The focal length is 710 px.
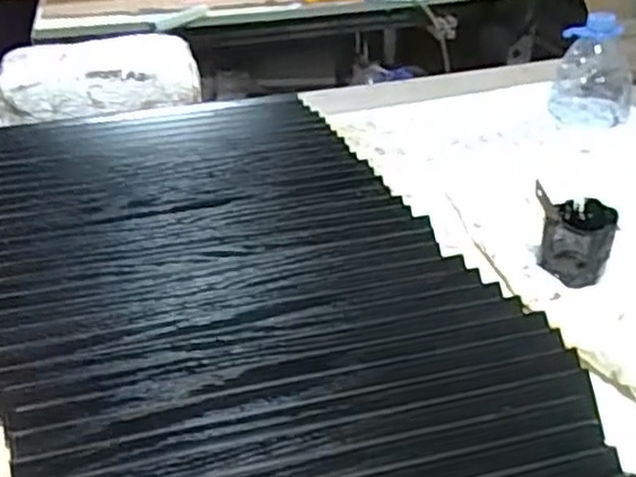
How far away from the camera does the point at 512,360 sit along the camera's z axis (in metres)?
0.512

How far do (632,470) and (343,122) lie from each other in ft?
2.161

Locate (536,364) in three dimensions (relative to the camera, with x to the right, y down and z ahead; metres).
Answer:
(0.154, 0.089, 0.513)

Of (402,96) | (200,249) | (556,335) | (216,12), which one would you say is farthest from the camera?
(216,12)

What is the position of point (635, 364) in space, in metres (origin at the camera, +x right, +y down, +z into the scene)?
(0.240, 0.095, 0.553)

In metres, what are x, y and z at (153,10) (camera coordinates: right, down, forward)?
(-0.377, -0.521, 1.612)

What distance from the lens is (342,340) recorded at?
0.536 meters

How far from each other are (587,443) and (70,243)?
45.4cm

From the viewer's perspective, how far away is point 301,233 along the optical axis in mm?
659

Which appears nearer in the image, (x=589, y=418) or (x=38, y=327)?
(x=589, y=418)

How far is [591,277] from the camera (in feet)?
2.143

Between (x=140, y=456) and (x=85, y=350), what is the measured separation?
0.115m

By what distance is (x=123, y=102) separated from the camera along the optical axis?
900 mm

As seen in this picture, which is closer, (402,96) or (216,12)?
(402,96)

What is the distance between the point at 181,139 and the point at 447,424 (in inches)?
19.43

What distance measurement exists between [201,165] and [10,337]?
0.302m

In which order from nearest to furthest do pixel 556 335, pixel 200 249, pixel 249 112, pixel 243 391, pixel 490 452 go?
pixel 490 452 → pixel 243 391 → pixel 556 335 → pixel 200 249 → pixel 249 112

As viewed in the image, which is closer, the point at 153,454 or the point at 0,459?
the point at 153,454

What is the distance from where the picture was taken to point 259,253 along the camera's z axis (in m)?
0.634

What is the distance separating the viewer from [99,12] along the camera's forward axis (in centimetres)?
162.5

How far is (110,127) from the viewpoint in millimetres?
855

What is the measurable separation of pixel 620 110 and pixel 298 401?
26.69 inches

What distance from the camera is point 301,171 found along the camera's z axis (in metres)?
0.754
